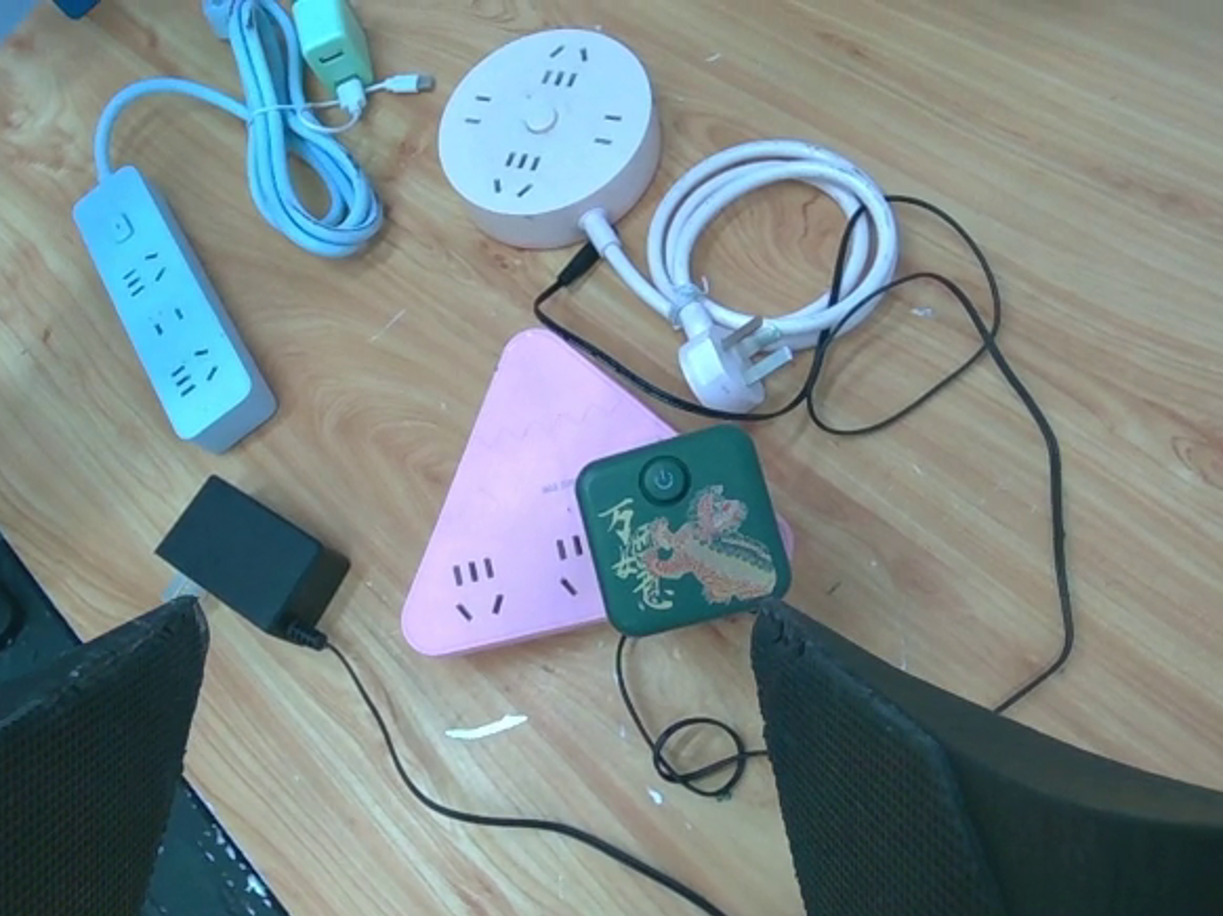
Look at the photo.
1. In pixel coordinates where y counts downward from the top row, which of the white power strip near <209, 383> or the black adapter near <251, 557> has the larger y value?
the black adapter
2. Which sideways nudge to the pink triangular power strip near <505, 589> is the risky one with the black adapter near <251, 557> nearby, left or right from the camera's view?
left
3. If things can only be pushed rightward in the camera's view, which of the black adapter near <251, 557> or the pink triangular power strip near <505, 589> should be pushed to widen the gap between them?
the pink triangular power strip
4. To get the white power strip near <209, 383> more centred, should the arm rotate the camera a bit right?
no
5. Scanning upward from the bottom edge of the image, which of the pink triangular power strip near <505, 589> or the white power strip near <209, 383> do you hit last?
the white power strip
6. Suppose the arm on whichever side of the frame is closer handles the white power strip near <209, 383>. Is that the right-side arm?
no
